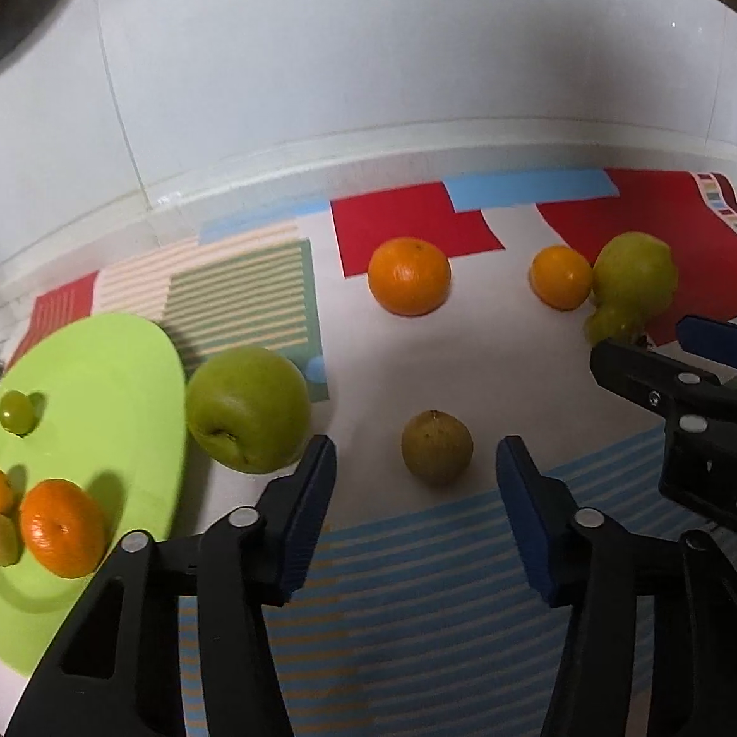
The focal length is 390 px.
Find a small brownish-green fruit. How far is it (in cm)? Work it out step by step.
Position in the image: (437, 448)
Edges: (409, 421), (462, 474)
Span in the image = sqrt((462 - 409)**2 + (474 - 421)**2) = 75 px
Actual span ~ 2.7 cm
Depth = focal length * actual span / span in the image = 390 * 2.7 / 75 = 14.0 cm
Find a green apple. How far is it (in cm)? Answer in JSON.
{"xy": [249, 409], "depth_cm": 11.9}
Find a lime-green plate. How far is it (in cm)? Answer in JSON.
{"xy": [103, 371], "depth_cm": 17.1}
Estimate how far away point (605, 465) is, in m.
0.140
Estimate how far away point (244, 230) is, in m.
0.258
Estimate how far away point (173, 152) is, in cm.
22.4
